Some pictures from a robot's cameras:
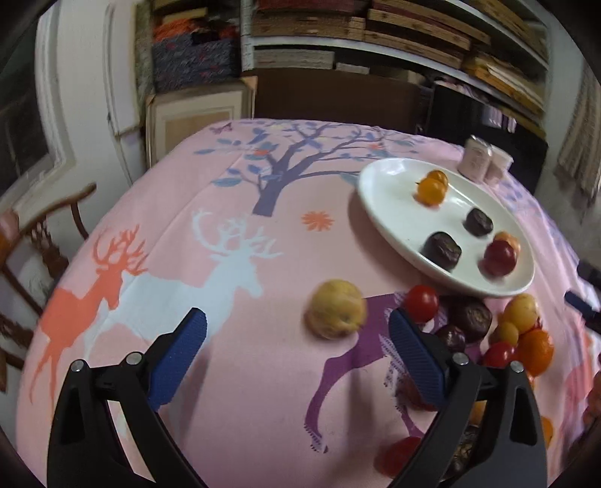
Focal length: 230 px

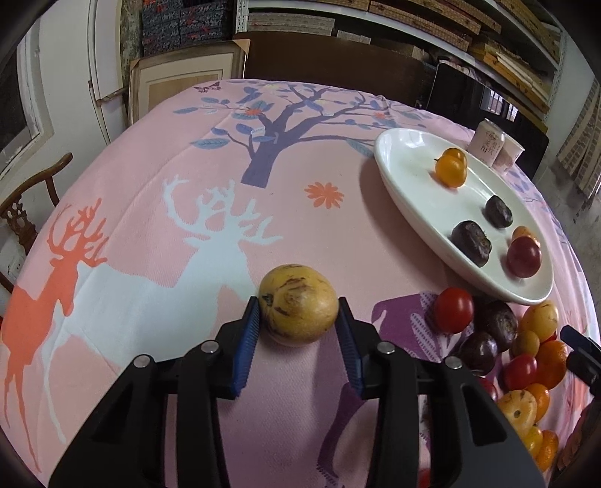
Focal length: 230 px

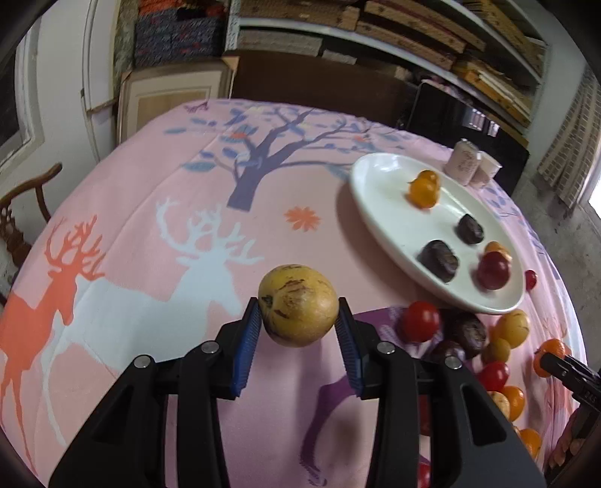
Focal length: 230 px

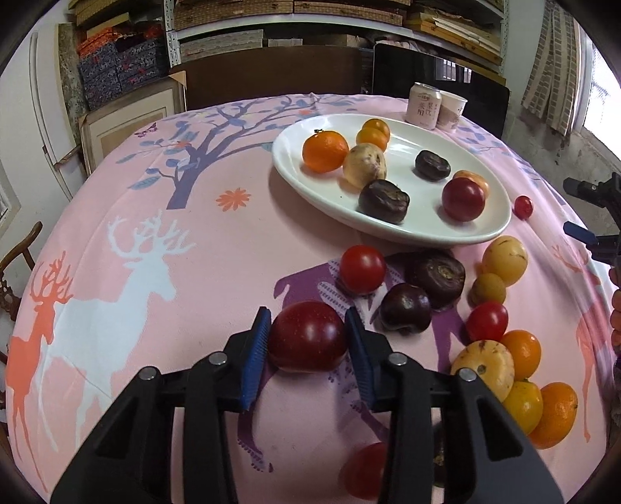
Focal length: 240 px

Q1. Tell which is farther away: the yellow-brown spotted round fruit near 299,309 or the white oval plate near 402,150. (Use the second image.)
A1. the white oval plate

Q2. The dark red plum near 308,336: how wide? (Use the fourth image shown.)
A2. Roughly 1.4 inches.

